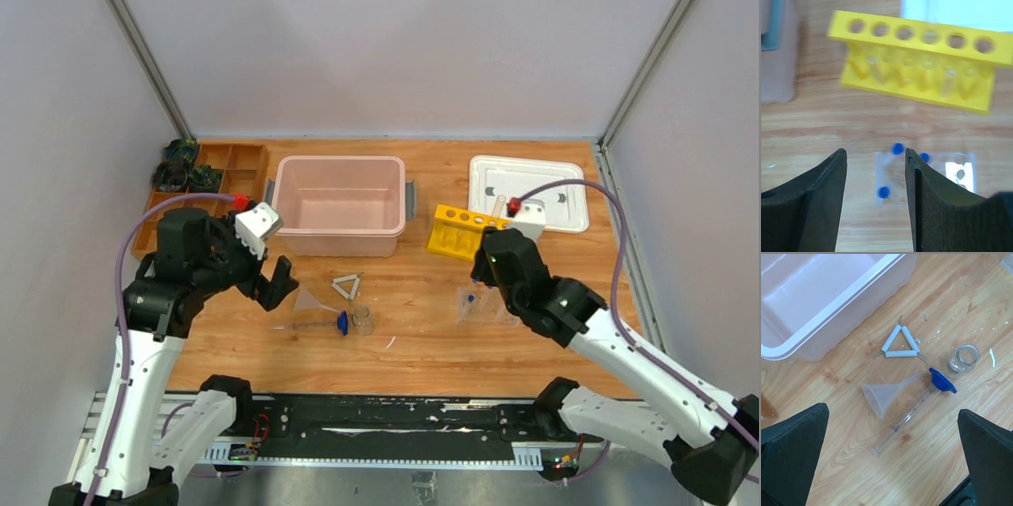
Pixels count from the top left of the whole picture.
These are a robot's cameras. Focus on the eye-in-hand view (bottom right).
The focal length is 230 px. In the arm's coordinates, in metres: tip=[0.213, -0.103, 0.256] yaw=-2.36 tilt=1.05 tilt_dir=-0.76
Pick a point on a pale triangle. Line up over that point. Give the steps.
Pale triangle: at (901, 353)
Going straight down, the gripper lands at: (900, 418)
Gap right in the image: about 0.000 m
Gap up in the image: about 0.111 m
Image right, in the arm's axes = (cos(yaw), sin(yaw)) = (cos(-2.36), sin(-2.36)) = (-0.710, -0.704)
Image up, in the arm's axes = (-sin(yaw), cos(yaw)) = (0.704, -0.710)
Move = gap right * image right + gap up * image up = 0.000 * (-0.710, -0.704) + 0.111 * (0.704, -0.710) = (0.078, -0.079) m
Target = tip + move = (0.213, -0.103) + (0.078, -0.079) = (0.291, -0.182) m
Length of the move = sqrt(0.078^2 + (-0.079)^2) = 0.111 m
Lined up already (within 0.02 m)? 0.111 >= 0.02, so no
